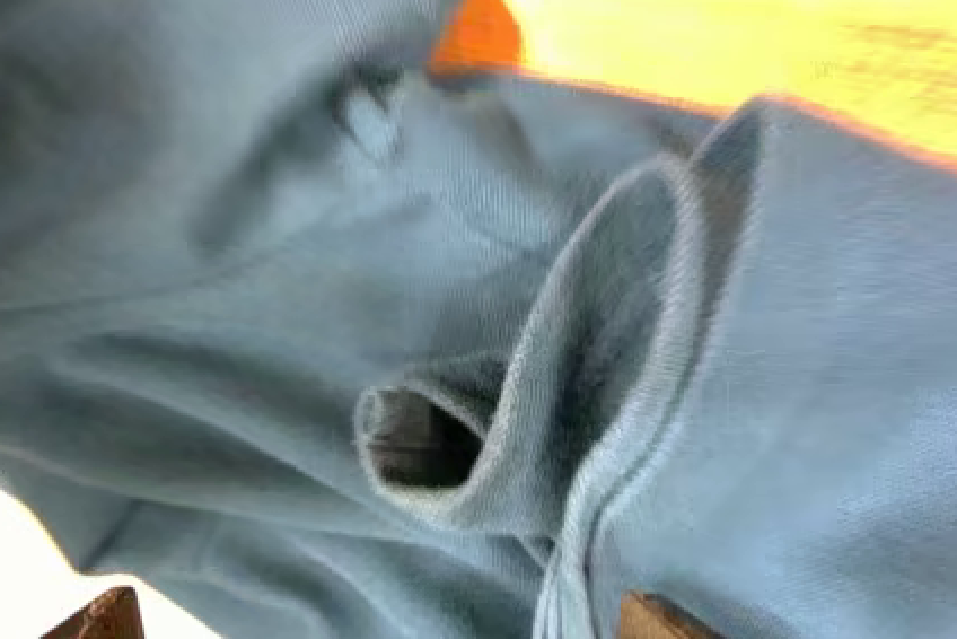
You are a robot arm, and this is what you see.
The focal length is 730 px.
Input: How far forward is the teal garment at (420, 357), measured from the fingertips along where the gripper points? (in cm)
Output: 10.9 centimetres
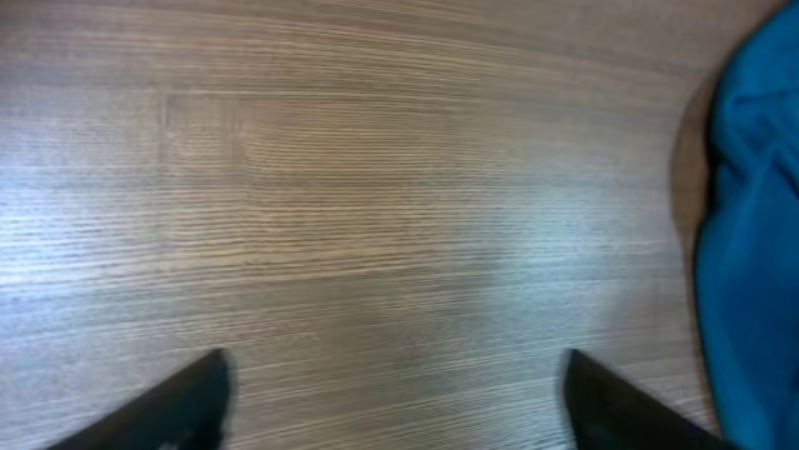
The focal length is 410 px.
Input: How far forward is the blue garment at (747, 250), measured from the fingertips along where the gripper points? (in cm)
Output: 21.5 centimetres
